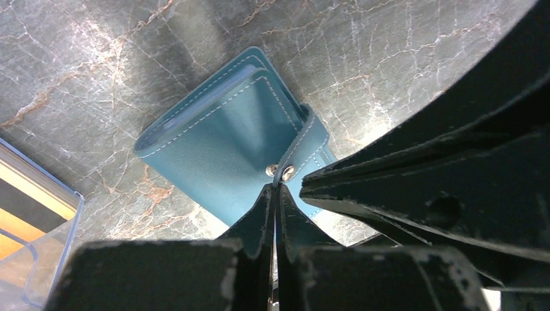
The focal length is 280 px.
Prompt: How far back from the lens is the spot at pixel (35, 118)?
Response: 12.3 centimeters

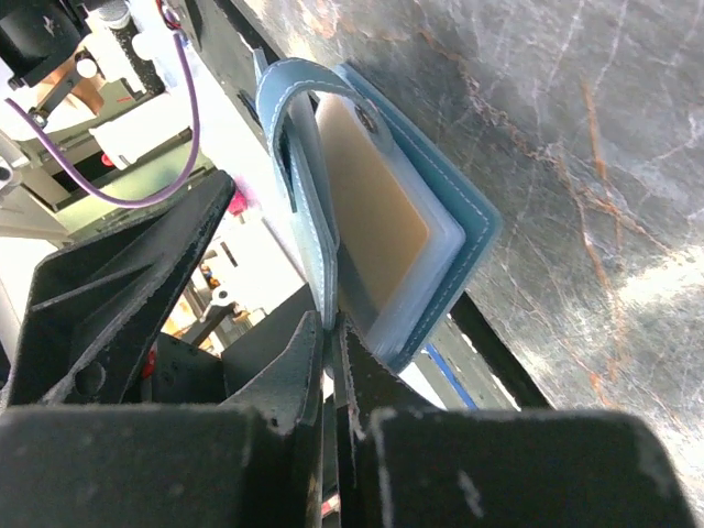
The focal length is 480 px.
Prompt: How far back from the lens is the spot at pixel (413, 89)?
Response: 15.6 centimeters

